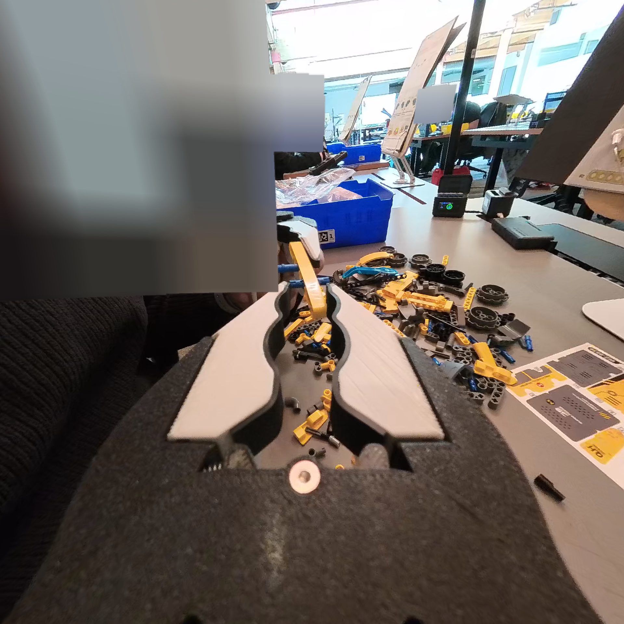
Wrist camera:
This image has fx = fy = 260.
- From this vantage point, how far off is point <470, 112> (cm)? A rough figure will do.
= 348
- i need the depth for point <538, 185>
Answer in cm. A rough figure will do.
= 332
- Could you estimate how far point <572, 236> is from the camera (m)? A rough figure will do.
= 0.51
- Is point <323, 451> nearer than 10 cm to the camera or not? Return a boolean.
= false
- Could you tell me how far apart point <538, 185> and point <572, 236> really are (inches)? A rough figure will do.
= 156
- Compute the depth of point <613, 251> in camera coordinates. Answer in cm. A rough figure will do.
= 45
